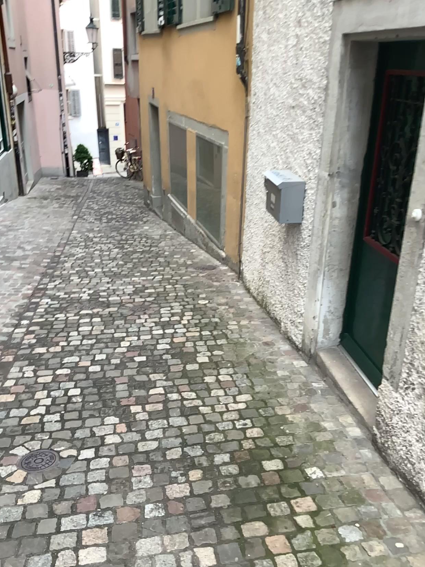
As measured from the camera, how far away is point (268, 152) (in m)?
4.49

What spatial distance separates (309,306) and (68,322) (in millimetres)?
2015

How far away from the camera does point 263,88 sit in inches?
178

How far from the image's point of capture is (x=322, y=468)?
2539mm

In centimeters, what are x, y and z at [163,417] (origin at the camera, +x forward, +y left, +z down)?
(304, 28, 75)

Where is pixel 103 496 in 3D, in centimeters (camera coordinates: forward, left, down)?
(237, 47, 93)

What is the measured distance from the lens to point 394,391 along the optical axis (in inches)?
96.8

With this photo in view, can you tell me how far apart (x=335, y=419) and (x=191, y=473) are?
2.96ft

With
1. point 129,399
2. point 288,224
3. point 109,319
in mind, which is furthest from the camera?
point 109,319

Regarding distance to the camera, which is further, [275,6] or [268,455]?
[275,6]

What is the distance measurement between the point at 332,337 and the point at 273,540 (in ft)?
6.03

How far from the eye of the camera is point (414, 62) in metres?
2.64

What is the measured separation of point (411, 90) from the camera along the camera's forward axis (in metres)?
2.72

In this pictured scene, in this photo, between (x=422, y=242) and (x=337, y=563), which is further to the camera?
(x=422, y=242)

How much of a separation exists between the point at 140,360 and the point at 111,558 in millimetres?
1851

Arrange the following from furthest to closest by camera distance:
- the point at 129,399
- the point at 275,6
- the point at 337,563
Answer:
the point at 275,6, the point at 129,399, the point at 337,563

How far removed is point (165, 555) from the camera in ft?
6.63

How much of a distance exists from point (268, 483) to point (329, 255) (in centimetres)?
157

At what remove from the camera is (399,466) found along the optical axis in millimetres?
2455

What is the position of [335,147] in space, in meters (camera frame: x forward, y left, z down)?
(3.20, -0.72, -0.79)

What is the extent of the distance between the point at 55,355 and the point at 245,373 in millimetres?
1371

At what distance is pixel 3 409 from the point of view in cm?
311

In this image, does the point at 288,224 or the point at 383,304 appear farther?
the point at 288,224
